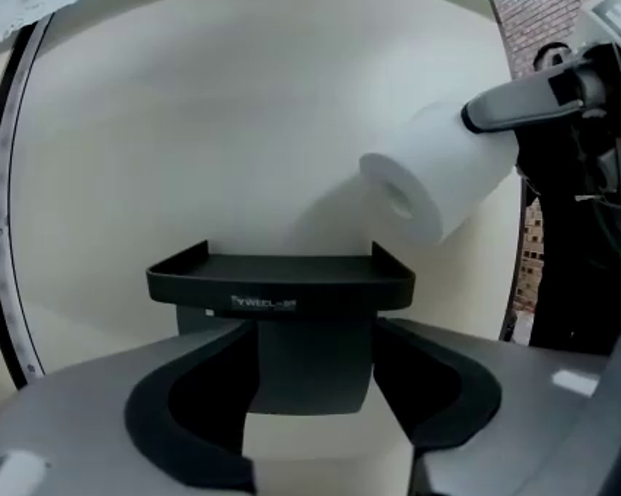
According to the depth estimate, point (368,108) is 201 mm from the camera.
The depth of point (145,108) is 194 mm.
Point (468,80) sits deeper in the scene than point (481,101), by 94 mm.
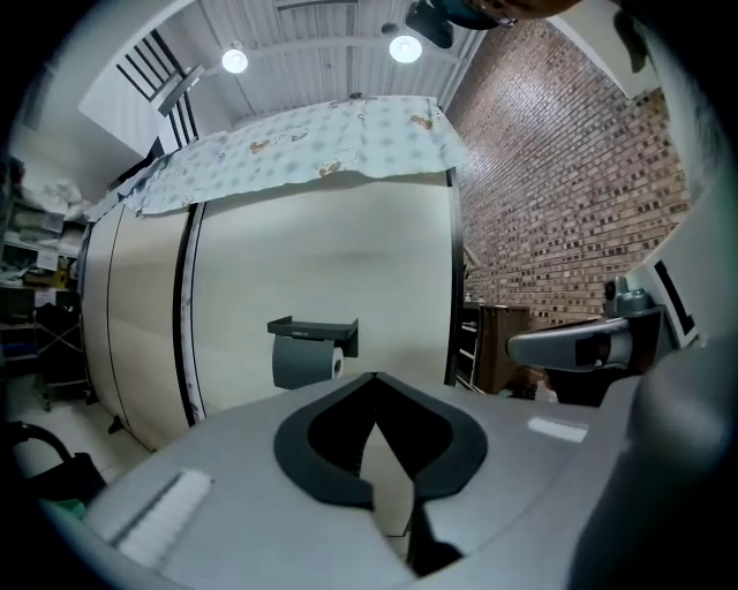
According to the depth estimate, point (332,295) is 415 mm from the camera.
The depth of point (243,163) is 442 mm.
